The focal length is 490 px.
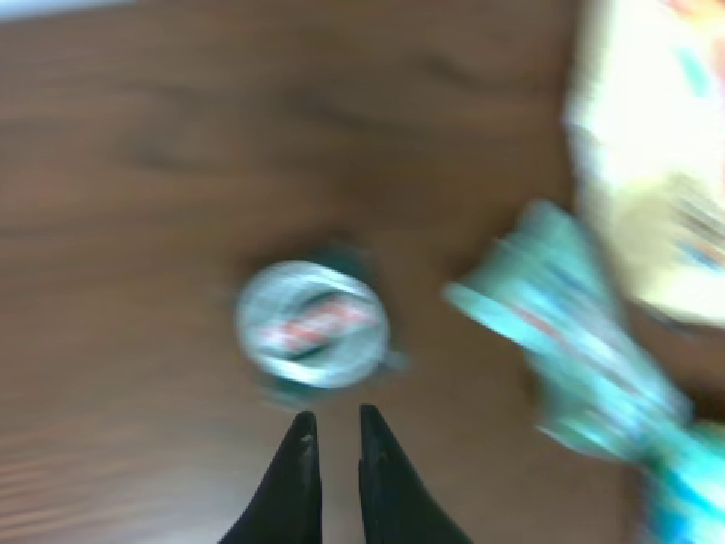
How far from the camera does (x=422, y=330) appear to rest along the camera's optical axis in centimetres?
27.1

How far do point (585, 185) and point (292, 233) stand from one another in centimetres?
17.1

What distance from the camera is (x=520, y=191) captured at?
0.287 m

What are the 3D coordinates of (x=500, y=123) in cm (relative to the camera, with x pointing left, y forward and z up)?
(-8.0, 29.0, 8.6)

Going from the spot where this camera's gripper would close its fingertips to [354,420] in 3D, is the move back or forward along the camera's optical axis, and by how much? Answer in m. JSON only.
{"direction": "forward", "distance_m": 0.166}

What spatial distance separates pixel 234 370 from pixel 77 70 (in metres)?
0.190

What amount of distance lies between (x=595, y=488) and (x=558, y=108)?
21.5 centimetres

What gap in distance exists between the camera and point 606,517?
27.3cm

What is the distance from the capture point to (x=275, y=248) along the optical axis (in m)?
0.265

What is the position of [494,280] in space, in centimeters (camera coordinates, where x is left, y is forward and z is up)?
(-7.2, 27.5, -0.5)

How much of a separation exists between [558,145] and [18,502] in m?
0.350

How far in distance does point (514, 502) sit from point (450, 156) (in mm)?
192

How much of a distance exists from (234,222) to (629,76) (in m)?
0.240

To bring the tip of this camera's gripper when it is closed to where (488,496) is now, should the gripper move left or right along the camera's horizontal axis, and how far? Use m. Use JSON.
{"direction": "right", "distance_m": 0.074}

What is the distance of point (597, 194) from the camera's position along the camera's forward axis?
29.1 cm

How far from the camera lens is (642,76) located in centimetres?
29.1

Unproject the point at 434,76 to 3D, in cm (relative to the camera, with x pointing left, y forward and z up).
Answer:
(-4.1, 28.8, 11.4)

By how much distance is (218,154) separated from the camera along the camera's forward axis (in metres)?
0.266

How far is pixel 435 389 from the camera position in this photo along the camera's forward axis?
26.8 cm

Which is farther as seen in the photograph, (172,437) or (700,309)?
(700,309)

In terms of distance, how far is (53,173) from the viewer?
25.4 centimetres

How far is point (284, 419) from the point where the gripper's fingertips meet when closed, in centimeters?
17.1

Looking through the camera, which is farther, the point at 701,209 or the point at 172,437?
the point at 701,209

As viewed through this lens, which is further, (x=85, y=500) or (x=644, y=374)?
(x=644, y=374)

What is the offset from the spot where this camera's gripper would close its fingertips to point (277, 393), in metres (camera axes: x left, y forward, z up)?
(0.038, 0.162, -0.030)
